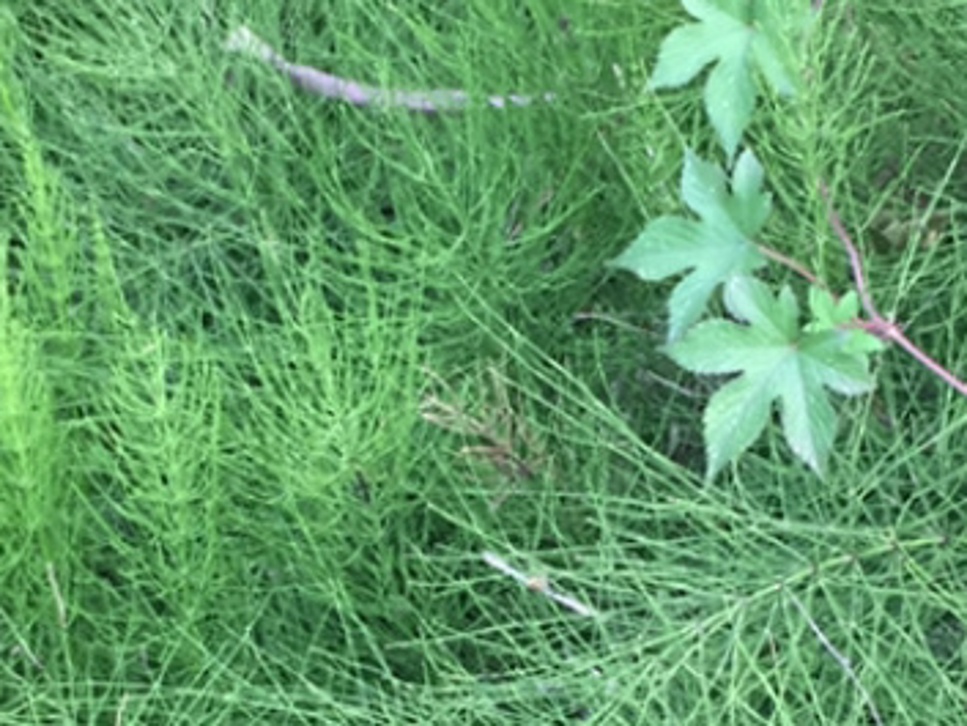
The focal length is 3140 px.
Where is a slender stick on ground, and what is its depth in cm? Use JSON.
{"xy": [379, 91], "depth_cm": 155.7}
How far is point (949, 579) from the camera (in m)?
1.37
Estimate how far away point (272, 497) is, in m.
1.44
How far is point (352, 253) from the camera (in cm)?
152.6
